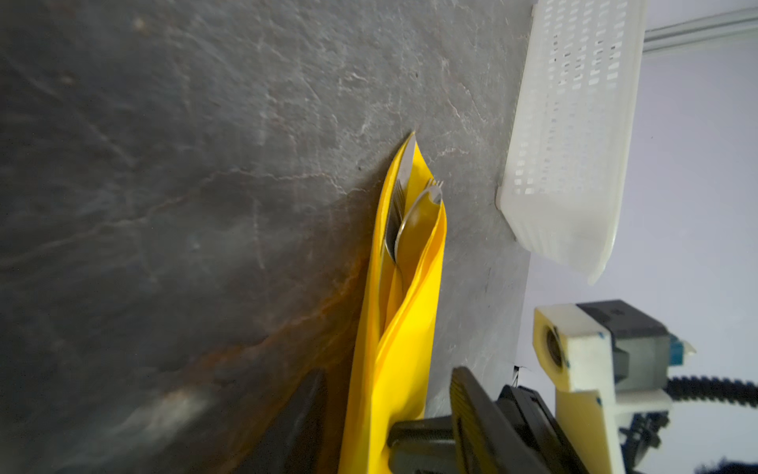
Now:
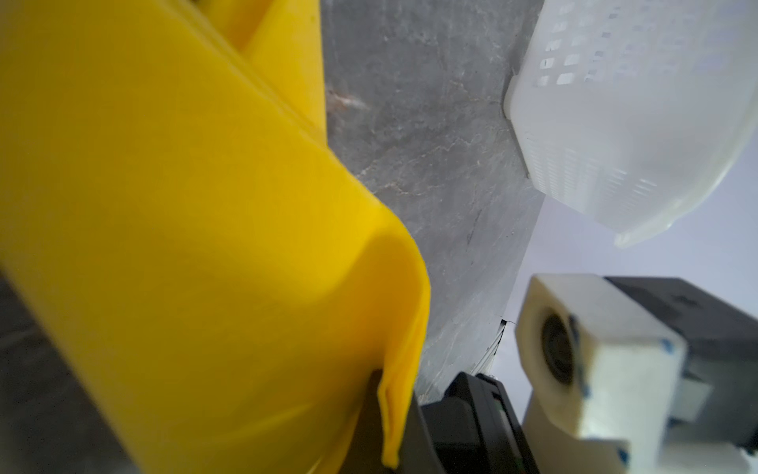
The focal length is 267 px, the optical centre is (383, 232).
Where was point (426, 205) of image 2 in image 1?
[465, 268]
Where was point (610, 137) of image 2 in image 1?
[560, 221]
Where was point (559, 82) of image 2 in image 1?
[526, 192]
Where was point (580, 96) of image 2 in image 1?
[539, 200]
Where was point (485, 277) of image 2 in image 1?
[498, 319]
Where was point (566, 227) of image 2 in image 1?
[553, 275]
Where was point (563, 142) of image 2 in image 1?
[535, 223]
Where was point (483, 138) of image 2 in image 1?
[487, 224]
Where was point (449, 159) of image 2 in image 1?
[473, 241]
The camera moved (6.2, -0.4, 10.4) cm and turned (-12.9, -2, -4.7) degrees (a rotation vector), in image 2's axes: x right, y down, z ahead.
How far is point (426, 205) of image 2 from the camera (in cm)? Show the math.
Match in image 1: (465, 268)
Lens distortion: small
Corrected for the turn = (465, 268) rotated by (12.9, 2, 4.7) degrees = (474, 215)
Parallax in x = 474 - 426 = 48 px
Pixels from centre = 474 - 383 = 91 px
Depth = (focal length * move right - pixels from centre * move ahead) / parallax = (267 * 6.2 - 91 * 10.4) / 48 = (1655.4 - 946.4) / 48 = 709 / 48 = 14.8 cm
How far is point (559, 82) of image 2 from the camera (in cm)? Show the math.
Match in image 1: (526, 192)
Lens distortion: small, but non-square pixels can throw off triangulation
Depth: about 15.9 cm
